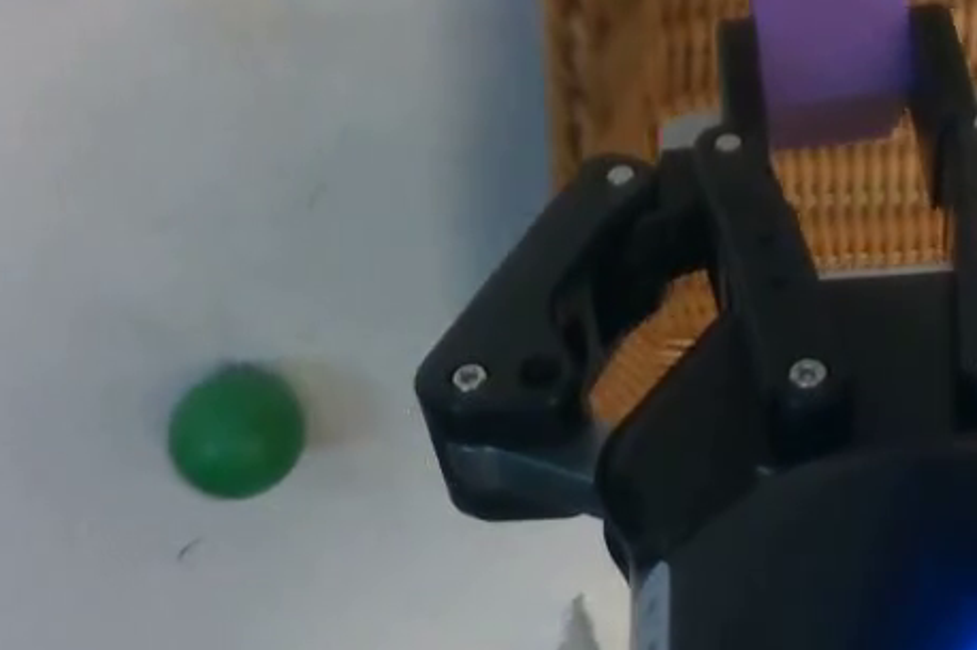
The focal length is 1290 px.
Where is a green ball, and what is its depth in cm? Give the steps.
Pixel: (235, 437)
Edge pixels: (203, 382), (272, 485)
Apparent size = √((272 - 203)² + (485 - 382)²) = 124 px
Actual size ≈ 4.1 cm
Distance = focal length · actual size / apparent size = 1290 · 4.1 / 124 = 42.7 cm
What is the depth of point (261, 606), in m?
0.53
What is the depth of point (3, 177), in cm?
39.7
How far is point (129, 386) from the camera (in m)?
0.45
